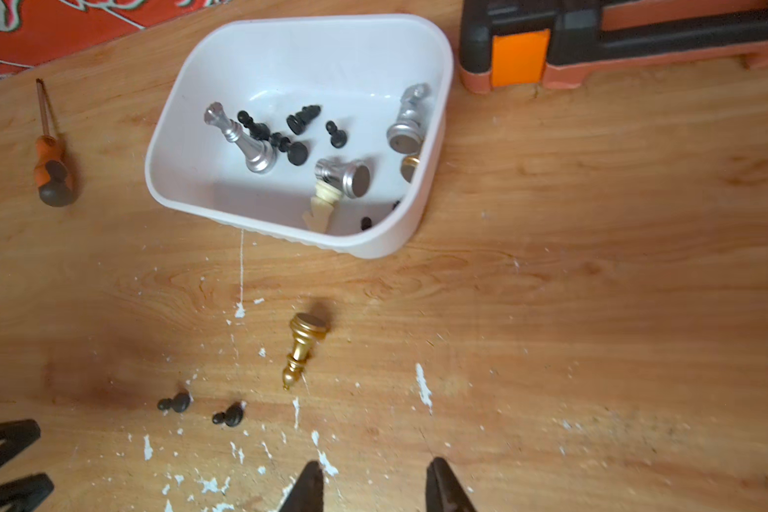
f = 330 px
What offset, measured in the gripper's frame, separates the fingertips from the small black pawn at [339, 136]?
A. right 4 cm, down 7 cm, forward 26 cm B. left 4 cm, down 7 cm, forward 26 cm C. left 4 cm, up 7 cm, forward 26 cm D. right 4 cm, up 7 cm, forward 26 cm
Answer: C
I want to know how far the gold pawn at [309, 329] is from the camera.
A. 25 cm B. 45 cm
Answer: A
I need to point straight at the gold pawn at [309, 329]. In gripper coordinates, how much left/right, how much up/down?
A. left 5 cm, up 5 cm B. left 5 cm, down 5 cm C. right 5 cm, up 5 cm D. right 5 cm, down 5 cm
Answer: B
